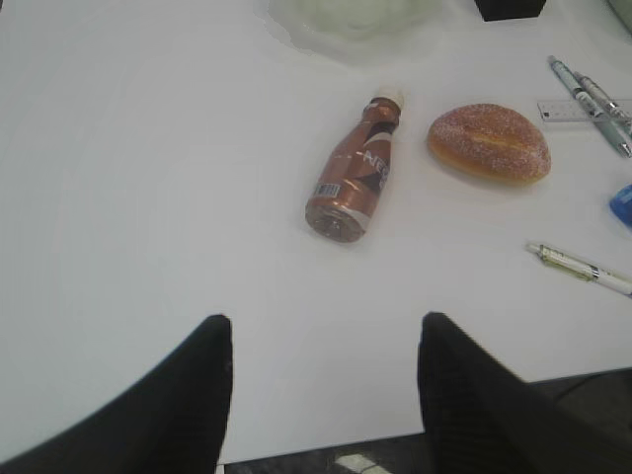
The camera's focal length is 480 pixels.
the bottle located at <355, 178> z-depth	417 mm
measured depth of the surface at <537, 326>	420 mm
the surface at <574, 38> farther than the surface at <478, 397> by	513 mm
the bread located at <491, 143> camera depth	442 mm
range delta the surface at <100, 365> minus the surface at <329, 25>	-192 mm
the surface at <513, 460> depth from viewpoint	67 mm
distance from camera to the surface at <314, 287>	427 mm
